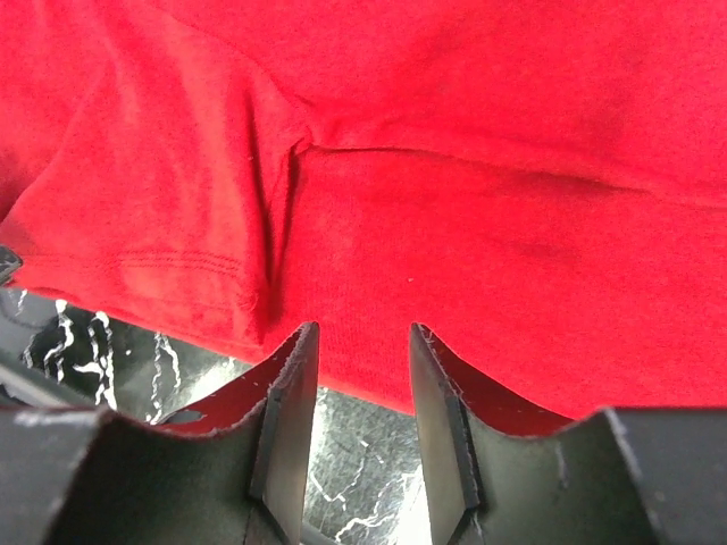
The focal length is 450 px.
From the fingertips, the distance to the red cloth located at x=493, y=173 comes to 3 in.
